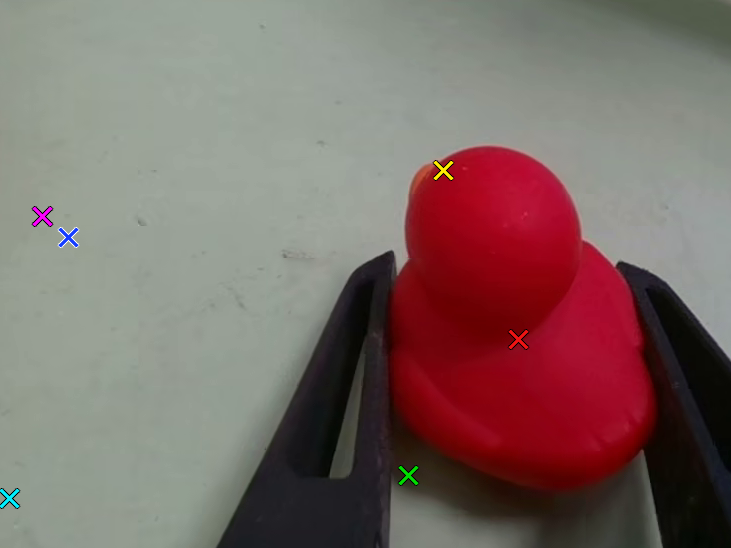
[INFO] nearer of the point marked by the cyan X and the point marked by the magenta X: The point marked by the cyan X.
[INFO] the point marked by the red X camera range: 4.0 inches.
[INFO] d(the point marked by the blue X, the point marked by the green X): 3.3 inches.
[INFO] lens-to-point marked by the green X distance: 4.3 inches.
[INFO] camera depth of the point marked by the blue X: 5.4 inches.
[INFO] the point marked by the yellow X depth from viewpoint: 3.9 inches.
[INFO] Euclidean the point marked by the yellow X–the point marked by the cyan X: 3.5 inches.
